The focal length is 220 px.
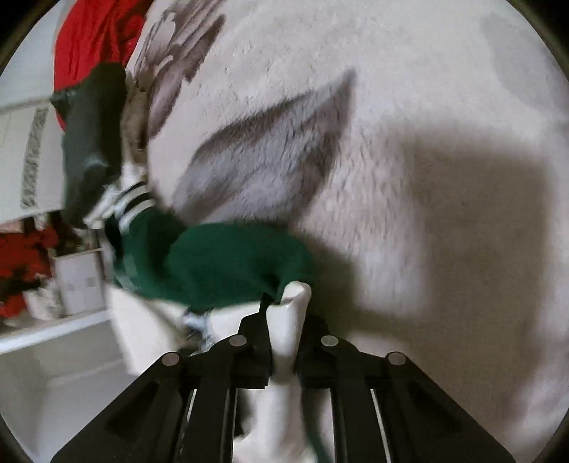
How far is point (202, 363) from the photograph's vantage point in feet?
0.215

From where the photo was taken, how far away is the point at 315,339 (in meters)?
0.080

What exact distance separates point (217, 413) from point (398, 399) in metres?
0.052

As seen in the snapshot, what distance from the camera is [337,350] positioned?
0.070 m

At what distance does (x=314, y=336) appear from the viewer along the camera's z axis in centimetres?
8.2

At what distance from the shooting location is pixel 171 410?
1.67 inches

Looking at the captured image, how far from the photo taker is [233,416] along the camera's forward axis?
0.047m

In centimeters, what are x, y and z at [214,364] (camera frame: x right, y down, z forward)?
(-2.2, 4.1, 6.2)

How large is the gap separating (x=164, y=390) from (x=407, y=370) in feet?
0.259

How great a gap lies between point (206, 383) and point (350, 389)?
43 mm

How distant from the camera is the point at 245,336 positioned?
0.273ft

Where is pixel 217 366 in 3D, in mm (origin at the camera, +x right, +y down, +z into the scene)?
(-21, 41, 61)

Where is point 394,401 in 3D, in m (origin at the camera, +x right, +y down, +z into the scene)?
(0.034, 0.048, 0.046)

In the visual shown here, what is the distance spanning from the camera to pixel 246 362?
69mm

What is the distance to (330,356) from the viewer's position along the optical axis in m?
0.069

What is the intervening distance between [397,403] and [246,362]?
0.053 metres

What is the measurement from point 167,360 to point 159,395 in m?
0.016
